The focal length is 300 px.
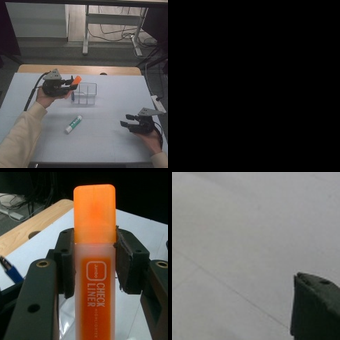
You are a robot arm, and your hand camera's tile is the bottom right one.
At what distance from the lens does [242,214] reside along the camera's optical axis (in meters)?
0.20

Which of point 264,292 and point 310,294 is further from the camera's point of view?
point 264,292

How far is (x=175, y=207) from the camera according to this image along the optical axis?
211 millimetres

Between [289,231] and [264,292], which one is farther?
[289,231]

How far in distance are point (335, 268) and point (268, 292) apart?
0.127 feet

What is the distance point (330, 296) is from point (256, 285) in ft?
0.28

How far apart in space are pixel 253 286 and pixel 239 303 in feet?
0.04

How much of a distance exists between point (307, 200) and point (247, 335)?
0.11 metres

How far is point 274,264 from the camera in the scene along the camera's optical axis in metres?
0.17

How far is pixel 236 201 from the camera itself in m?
0.21

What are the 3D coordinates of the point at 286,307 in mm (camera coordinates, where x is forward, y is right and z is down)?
(156, 15, 26)

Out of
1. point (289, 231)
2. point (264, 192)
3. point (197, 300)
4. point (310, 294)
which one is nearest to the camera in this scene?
point (310, 294)

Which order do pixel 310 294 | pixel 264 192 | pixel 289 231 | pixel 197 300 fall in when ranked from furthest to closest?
1. pixel 264 192
2. pixel 289 231
3. pixel 197 300
4. pixel 310 294

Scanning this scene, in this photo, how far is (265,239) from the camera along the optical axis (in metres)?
0.19

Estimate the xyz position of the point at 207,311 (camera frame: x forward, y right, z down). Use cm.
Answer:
(15.5, -2.5, 2.9)

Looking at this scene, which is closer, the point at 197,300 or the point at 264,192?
the point at 197,300

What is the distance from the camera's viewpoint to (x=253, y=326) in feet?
0.49

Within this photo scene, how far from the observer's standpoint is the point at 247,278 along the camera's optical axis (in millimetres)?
169

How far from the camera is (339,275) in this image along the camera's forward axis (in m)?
0.17

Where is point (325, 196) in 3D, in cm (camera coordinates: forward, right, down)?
(21.4, 4.4, -3.9)

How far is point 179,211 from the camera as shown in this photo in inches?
8.18

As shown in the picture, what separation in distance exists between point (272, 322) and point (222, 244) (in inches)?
2.38

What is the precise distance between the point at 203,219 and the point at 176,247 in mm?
29
